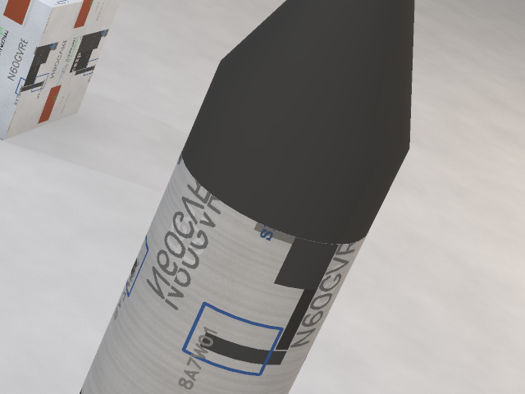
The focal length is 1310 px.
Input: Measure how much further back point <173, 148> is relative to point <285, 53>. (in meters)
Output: 0.454 m
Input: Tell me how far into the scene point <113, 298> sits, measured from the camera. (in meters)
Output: 0.684 m
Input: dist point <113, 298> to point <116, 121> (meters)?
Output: 0.244 m
